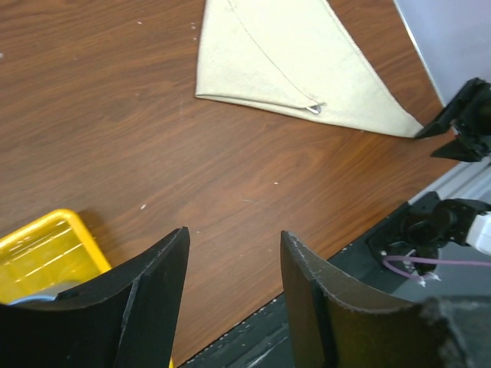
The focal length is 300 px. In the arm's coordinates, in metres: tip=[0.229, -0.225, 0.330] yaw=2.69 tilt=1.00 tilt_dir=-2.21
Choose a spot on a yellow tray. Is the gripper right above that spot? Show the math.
Yellow tray: at (54, 251)
Where the gripper would land: (182, 230)
Gap right in the picture ≈ -0.166 m
Gap up in the picture ≈ -0.028 m
Picture right, in the arm's axes = (cos(yaw), sin(yaw)) = (cos(2.69), sin(2.69)) = (-0.900, 0.436)
Picture up, in the arm's axes = (-sin(yaw), cos(yaw)) = (-0.436, -0.900)
Move = gap right × picture right + gap up × picture up = -0.166 × (-0.900, 0.436) + (-0.028) × (-0.436, -0.900) = (0.162, -0.047) m
Goal = tip + move = (0.229, -0.225) + (0.162, -0.047) = (0.391, -0.272) m
Length of the move = √(0.162² + (-0.047)²) = 0.169 m
Lined up (within 0.02 m)? 0.169 ≥ 0.02, so no
